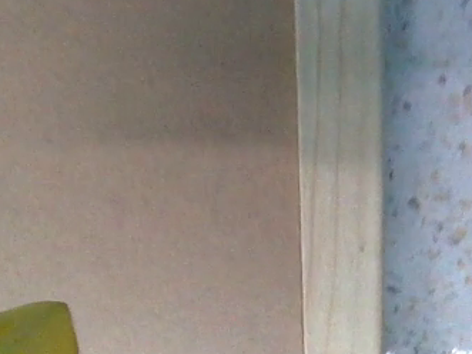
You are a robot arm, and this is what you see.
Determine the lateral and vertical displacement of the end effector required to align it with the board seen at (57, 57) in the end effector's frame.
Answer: 57 mm left / 23 mm up.
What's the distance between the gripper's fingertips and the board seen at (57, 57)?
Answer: About 92 mm.
